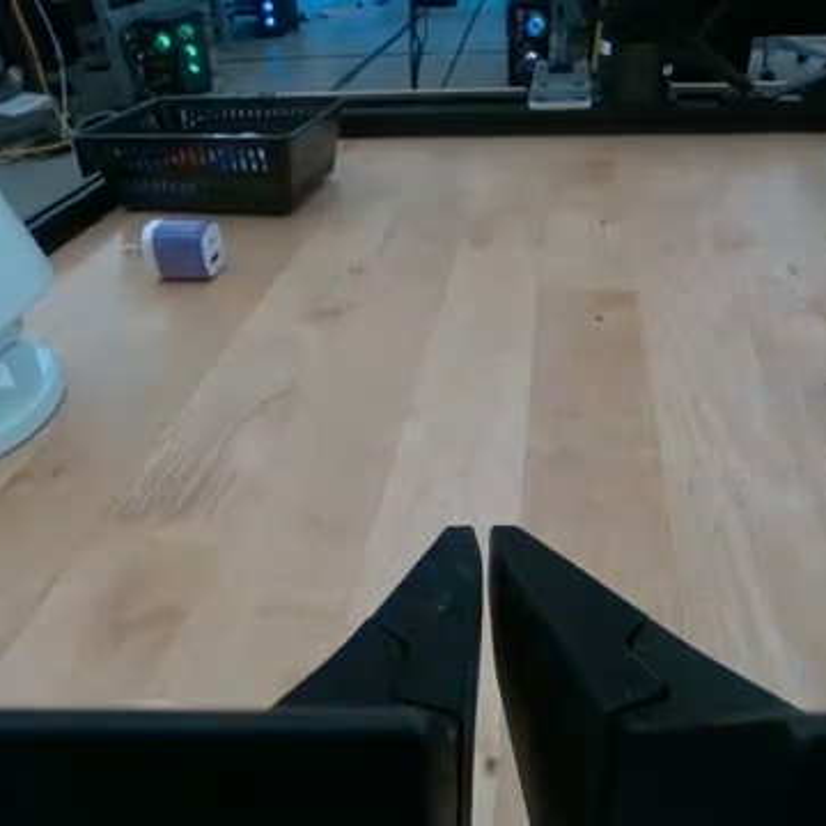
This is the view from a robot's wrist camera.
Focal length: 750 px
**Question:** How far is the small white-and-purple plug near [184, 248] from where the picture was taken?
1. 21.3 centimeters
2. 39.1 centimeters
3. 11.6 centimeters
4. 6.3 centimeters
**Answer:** 2

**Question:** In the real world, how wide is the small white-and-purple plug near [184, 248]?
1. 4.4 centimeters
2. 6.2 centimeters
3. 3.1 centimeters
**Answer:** 1

